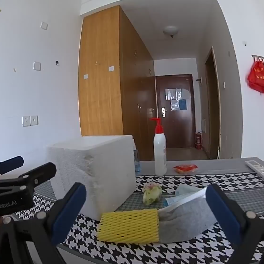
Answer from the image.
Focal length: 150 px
the white polystyrene box @ (98, 170) depth estimate: 0.3 m
depth of pixel (183, 82): 3.6 m
camera depth of pixel (206, 52): 2.2 m
pixel (228, 153) z distance from camera: 1.5 m
pixel (206, 66) depth value: 2.4 m
pixel (256, 90) distance from viewpoint: 1.0 m
